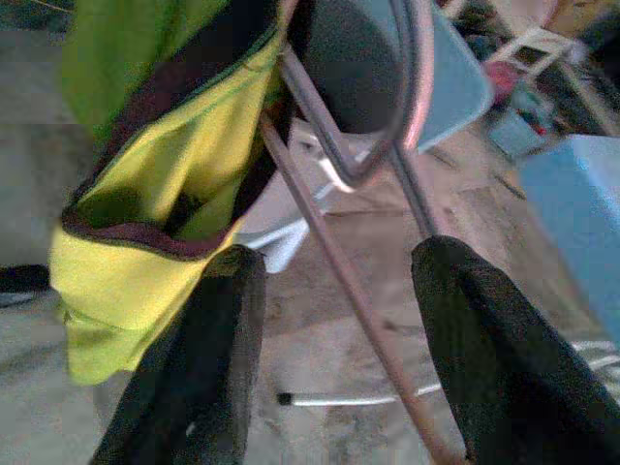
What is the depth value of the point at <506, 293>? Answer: Around 6.8 cm.
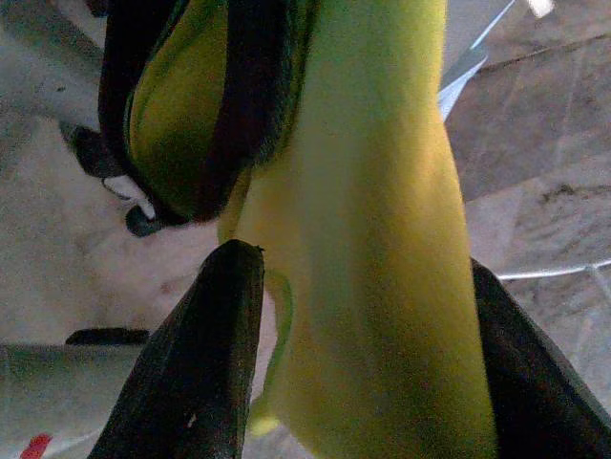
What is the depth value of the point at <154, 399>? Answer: Around 5.7 cm.
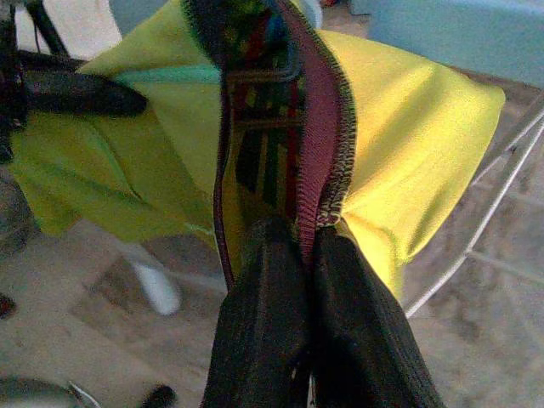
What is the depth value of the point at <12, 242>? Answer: Around 102.7 cm.
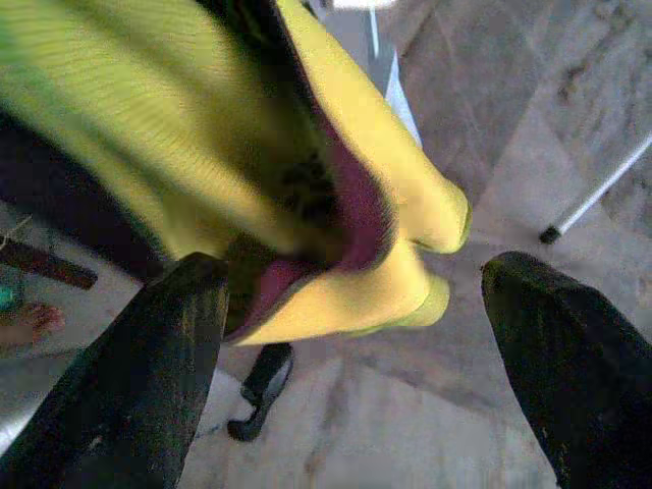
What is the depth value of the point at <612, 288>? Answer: Around 67.6 cm.
